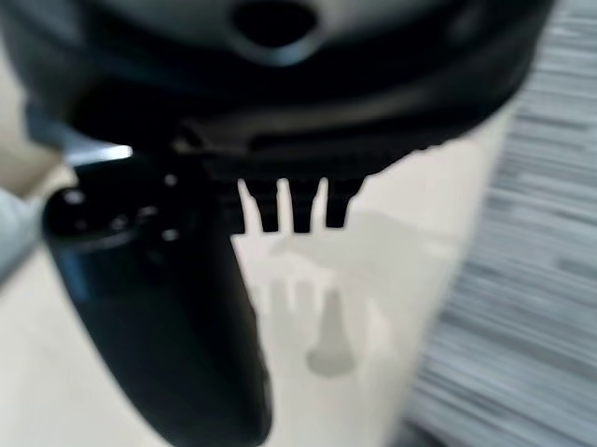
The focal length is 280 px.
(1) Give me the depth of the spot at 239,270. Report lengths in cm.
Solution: 7.0 cm.
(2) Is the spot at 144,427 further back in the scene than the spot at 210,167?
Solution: Yes.
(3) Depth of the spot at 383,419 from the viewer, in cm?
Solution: 19.2 cm.
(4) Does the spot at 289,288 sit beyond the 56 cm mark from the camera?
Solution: No.
